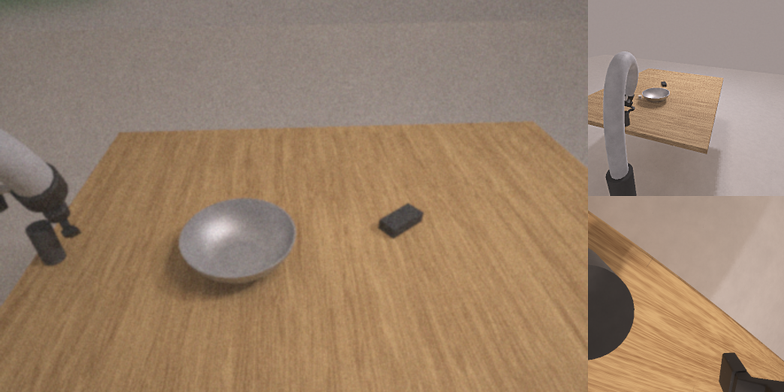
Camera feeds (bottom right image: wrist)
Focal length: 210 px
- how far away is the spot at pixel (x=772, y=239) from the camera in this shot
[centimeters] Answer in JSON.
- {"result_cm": 133.9}
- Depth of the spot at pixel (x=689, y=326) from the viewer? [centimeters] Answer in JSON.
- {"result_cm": 19.5}
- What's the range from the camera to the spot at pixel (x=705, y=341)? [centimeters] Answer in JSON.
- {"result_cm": 21.4}
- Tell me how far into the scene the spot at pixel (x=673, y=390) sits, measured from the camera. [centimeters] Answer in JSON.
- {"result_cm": 21.5}
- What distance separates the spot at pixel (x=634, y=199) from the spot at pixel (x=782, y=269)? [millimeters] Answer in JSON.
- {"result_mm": 1234}
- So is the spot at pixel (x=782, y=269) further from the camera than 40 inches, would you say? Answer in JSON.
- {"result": true}
